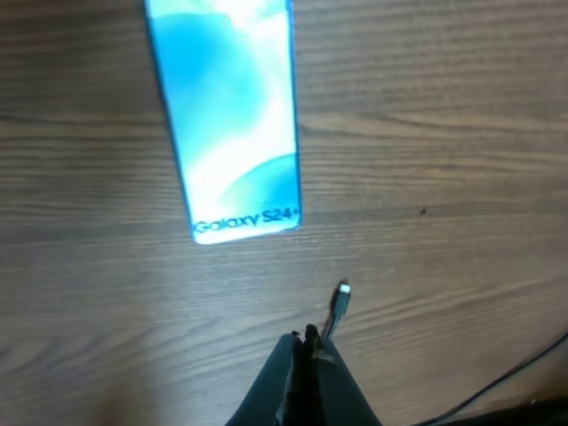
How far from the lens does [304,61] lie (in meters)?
0.249

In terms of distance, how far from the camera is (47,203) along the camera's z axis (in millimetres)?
260

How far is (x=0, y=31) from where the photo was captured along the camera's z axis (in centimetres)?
21.3

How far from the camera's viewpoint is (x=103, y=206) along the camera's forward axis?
0.879 feet

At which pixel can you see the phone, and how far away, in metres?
[224, 106], 0.244 metres

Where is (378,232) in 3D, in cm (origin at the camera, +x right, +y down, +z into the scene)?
(7.4, 1.5, 32.3)

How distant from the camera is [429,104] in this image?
0.279 m

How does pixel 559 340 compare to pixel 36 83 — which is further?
pixel 559 340

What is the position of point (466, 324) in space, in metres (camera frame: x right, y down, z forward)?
(0.181, 0.111, 0.401)

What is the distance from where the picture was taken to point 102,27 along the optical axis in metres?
0.221

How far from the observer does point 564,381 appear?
1.627 feet

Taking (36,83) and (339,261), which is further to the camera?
(339,261)

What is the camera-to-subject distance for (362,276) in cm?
34.1

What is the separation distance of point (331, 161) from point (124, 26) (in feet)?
0.479

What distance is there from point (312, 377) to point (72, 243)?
24.5 cm

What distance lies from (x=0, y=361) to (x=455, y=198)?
0.356 meters

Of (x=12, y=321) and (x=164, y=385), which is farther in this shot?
(x=164, y=385)

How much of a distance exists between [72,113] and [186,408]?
265 millimetres
